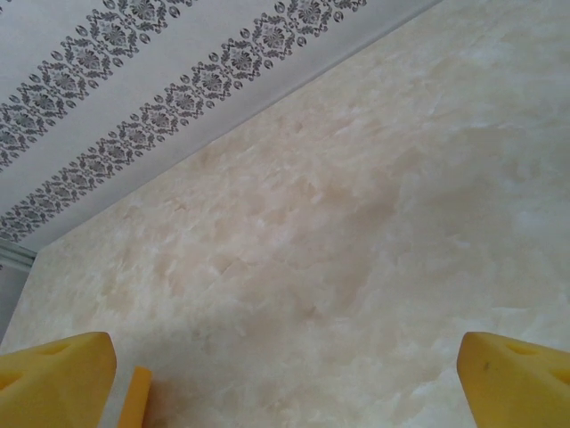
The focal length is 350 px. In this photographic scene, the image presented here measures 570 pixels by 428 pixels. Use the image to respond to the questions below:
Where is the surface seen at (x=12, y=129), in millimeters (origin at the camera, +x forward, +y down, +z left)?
(594, -151, 467)

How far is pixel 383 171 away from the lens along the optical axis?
36.6 centimetres

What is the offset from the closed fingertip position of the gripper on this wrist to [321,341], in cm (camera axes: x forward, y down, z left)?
(22.2, 7.6, -3.3)

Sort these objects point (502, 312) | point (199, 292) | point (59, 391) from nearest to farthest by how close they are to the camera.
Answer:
point (59, 391) → point (502, 312) → point (199, 292)

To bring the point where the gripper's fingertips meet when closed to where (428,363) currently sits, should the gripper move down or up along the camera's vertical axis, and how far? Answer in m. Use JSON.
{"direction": "down", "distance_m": 0.073}

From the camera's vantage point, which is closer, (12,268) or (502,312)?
(502,312)

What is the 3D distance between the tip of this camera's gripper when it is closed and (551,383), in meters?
0.057

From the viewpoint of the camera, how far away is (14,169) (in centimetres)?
66.2

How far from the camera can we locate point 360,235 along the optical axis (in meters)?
0.345

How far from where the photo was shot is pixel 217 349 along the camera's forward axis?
1.244 ft

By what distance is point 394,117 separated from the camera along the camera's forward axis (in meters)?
0.392

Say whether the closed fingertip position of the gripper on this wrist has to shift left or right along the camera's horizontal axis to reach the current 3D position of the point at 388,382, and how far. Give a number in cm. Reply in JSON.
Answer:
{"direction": "right", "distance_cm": 7.9}

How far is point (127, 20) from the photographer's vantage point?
0.469 metres

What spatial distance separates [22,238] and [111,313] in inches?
18.75

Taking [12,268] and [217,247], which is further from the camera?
[12,268]

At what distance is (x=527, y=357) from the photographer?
0.075 m

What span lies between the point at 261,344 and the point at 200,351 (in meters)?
0.085

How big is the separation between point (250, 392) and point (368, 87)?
1.226 feet

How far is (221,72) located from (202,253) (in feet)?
0.915

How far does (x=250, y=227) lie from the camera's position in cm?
44.2

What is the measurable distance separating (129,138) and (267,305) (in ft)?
1.413

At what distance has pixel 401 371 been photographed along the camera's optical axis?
266mm

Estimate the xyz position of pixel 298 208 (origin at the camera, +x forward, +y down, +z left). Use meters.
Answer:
(0.410, -0.011, -0.016)

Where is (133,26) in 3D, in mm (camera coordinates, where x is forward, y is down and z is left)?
(476, -263, 209)

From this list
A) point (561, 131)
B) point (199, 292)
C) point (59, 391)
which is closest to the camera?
point (59, 391)

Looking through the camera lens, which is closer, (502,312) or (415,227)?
(502,312)

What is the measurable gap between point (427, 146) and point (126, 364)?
0.449 metres
